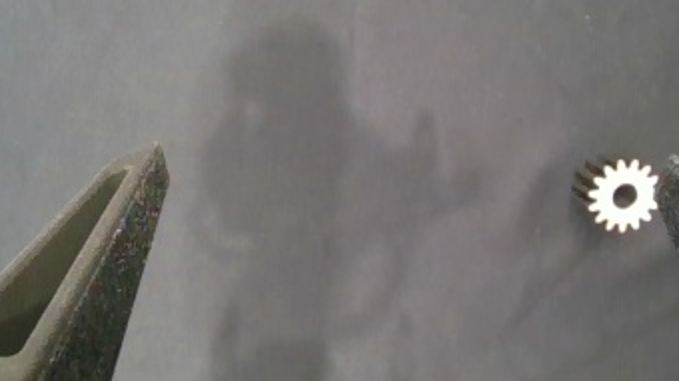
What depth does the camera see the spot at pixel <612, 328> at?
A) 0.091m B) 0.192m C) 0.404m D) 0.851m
C)
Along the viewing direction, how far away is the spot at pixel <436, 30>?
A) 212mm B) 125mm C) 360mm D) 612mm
C)
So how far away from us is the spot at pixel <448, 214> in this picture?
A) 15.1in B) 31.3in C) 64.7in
A)
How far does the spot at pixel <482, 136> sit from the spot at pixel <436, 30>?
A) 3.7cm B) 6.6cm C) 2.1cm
B)
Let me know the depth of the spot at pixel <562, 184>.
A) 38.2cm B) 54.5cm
A)
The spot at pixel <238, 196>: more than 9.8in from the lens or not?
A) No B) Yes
B)
